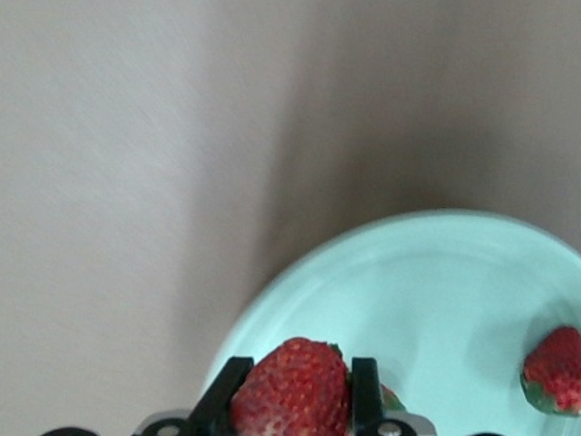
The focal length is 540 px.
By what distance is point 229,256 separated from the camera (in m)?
0.237

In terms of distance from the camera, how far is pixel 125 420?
251 mm

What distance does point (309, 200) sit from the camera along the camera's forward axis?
233mm

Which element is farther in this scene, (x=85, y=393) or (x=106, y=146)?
(x=85, y=393)

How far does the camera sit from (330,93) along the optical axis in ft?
0.734

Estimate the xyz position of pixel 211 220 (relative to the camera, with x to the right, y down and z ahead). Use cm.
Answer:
(-3.3, 0.1, 23.3)

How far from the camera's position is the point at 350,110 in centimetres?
22.6

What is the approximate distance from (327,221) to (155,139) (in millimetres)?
80

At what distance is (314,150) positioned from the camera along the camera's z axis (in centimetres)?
22.8

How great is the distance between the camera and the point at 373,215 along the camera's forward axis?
0.236 m

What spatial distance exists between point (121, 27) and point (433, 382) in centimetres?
20.7

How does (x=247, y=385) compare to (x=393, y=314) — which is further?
(x=393, y=314)

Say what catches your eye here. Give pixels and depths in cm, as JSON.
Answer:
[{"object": "pale mint-green plate", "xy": [438, 278], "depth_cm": 23.9}, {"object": "red strawberry", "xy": [290, 399], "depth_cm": 14.6}]

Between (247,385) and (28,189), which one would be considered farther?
(28,189)

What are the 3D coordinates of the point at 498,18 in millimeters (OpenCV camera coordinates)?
(90, -86, 220)

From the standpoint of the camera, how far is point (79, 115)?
22.1cm

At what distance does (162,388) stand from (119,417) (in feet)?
0.076

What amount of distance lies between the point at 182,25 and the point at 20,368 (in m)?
0.161
